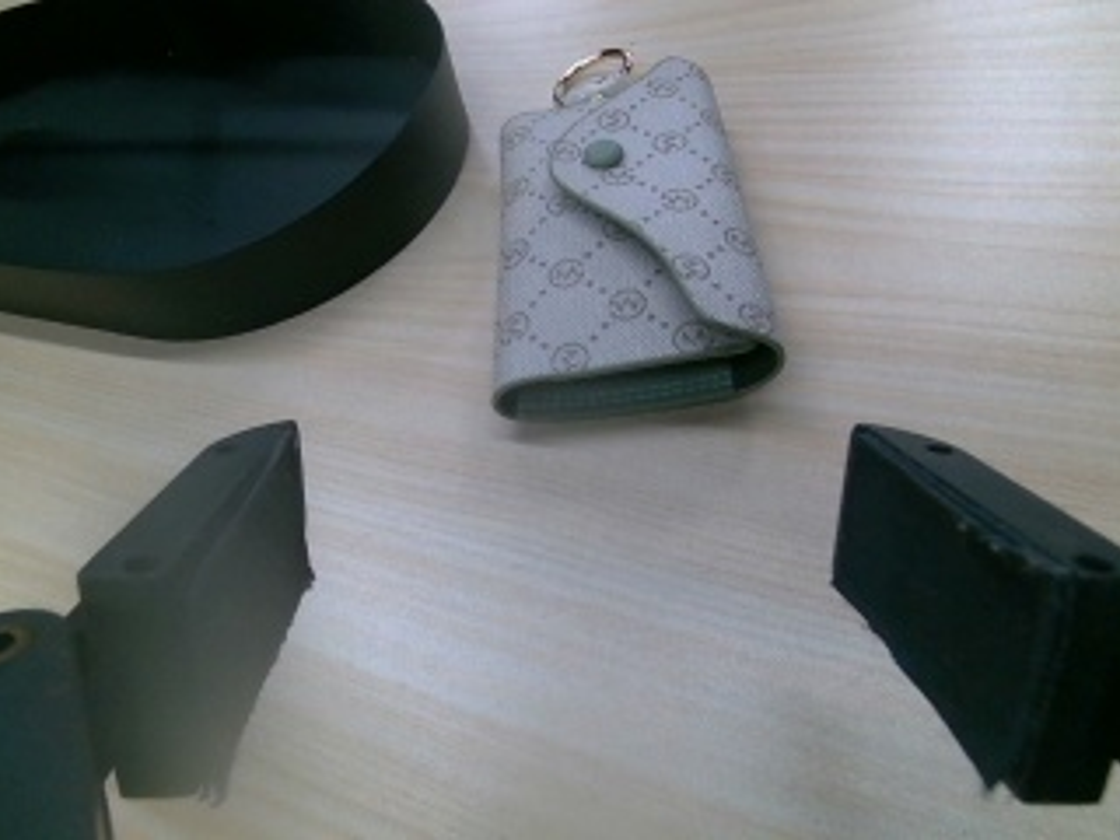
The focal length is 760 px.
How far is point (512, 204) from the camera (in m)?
0.204
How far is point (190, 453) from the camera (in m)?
0.206
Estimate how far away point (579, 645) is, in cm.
15.2
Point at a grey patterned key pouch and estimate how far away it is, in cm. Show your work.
Location: (635, 295)
Edges: (501, 273), (747, 218)
Size in the image = sqrt((747 - 501)**2 + (273 - 218)**2) = 252 px
Physical size ~ 6.0 cm
Depth = focal length * physical size / size in the image = 760 * 6.0 / 252 = 18.1 cm
